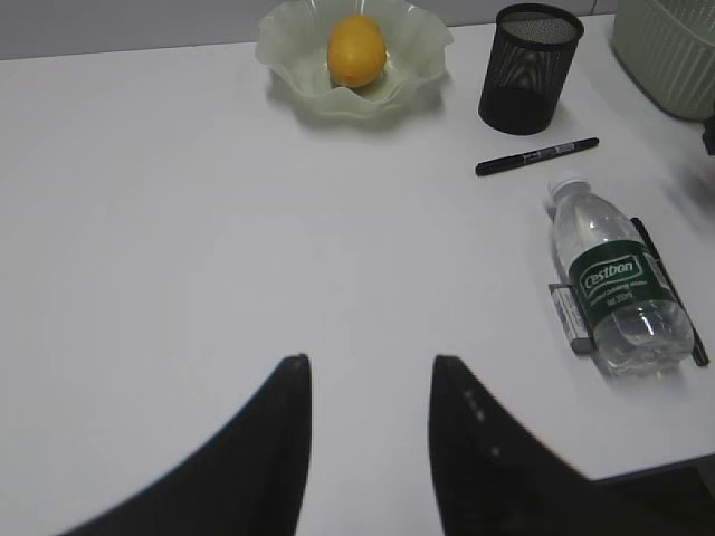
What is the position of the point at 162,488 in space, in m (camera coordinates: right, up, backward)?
(-0.025, -0.031, -0.071)

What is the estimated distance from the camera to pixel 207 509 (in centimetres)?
6.5

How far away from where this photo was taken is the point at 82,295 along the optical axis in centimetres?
41.8

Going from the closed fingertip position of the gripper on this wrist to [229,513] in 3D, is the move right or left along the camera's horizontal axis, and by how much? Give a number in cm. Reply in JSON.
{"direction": "left", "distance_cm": 1.8}

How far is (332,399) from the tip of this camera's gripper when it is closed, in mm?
257

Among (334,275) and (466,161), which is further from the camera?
(466,161)

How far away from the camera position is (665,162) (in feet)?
1.786

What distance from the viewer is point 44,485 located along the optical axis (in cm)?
32.7

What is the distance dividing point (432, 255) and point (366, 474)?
0.187m

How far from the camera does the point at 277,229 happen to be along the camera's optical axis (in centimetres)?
46.9

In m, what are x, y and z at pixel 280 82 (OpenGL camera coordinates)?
(-0.086, 0.188, -0.618)

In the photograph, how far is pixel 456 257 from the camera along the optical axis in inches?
17.88

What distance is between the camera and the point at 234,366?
38.2cm

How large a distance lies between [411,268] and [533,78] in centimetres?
22.7

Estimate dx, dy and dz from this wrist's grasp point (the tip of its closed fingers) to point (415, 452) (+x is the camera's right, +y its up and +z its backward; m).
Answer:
(0.033, -0.092, -0.226)

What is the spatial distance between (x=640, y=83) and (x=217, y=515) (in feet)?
2.272

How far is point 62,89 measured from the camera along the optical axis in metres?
0.593

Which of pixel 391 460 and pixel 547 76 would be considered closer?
pixel 391 460

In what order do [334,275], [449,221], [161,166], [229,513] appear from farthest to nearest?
[161,166] → [449,221] → [334,275] → [229,513]

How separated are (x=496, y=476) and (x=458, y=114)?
0.549 meters

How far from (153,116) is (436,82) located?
0.310 m

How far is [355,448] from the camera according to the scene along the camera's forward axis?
13.63 inches

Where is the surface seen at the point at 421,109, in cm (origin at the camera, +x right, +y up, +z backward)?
(6.9, 15.0, -59.1)

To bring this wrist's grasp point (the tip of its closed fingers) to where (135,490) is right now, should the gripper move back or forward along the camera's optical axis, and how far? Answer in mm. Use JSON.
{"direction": "forward", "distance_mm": 207}

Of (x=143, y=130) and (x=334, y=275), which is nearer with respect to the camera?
(x=334, y=275)

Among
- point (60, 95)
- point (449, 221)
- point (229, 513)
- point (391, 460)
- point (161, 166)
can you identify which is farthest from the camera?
point (60, 95)
